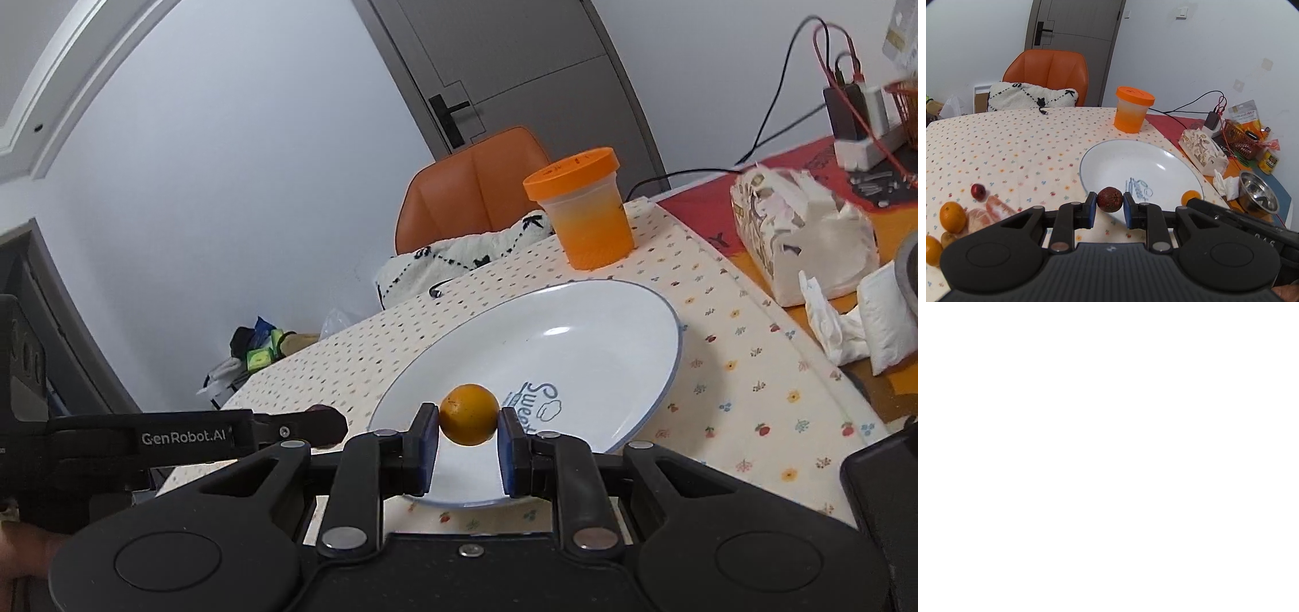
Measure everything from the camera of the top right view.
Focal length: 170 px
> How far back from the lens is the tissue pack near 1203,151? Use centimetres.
About 36.6 cm
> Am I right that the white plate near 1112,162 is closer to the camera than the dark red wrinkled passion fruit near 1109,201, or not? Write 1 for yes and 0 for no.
0
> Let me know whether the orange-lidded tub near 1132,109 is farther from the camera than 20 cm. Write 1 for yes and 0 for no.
1
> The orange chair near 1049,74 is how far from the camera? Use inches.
About 32.3 in
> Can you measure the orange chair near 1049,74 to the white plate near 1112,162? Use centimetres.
About 75.5 cm
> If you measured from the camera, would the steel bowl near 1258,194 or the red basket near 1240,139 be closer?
The steel bowl
